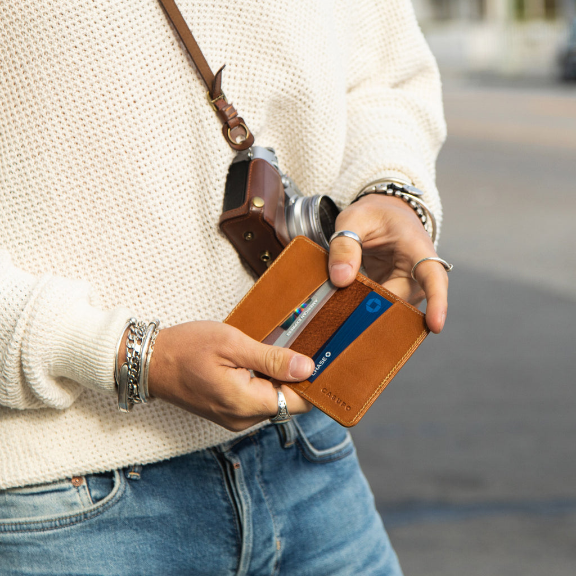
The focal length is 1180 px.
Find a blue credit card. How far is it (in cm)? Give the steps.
Pixel: (350, 331)
Opposite edges: (308, 379), (382, 296)
Size in pixels = √((382 - 308)² + (379 - 296)²) = 111 px
Real size ≈ 8.5 cm
Distance from the camera = focal length × real size / size in pixels = 1180 × 8.5 / 111 = 90.4 cm
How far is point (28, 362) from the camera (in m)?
0.872
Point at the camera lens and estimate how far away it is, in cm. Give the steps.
Pixel: (311, 217)
Opposite edges: (286, 208), (334, 226)
Size in pixels = √((334 - 286)² + (226 - 208)²) = 51 px
Real size ≈ 4.2 cm
Distance from the camera = focal length × real size / size in pixels = 1180 × 4.2 / 51 = 97.2 cm
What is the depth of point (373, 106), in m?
1.087
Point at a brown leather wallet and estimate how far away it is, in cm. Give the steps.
Pixel: (359, 355)
Opposite edges: (265, 272), (390, 379)
Size in pixels = √((390 - 265)² + (379 - 272)²) = 165 px
Real size ≈ 12.6 cm
Distance from the camera = focal length × real size / size in pixels = 1180 × 12.6 / 165 = 90.1 cm
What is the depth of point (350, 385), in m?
0.894
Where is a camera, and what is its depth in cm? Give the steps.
Pixel: (270, 210)
Opposite edges: (229, 174), (327, 248)
Size in pixels = √((327 - 229)² + (248 - 174)²) = 123 px
Real size ≈ 9.9 cm
Distance from the camera = focal length × real size / size in pixels = 1180 × 9.9 / 123 = 95.0 cm
